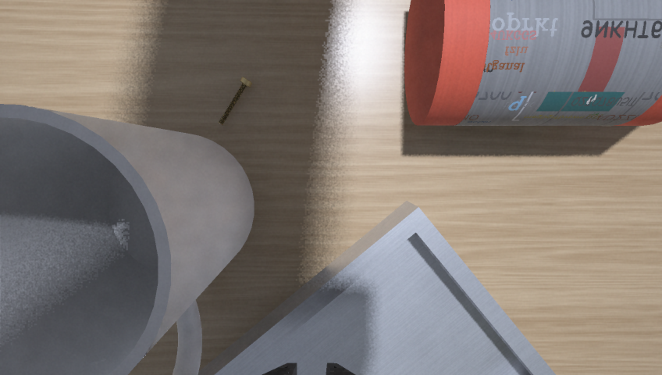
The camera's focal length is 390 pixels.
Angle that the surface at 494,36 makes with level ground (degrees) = 9 deg
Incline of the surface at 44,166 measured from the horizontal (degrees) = 90 deg
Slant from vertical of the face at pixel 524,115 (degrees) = 23 deg
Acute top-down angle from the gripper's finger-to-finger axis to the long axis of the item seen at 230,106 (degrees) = 57 deg
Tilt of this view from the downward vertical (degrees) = 5 deg
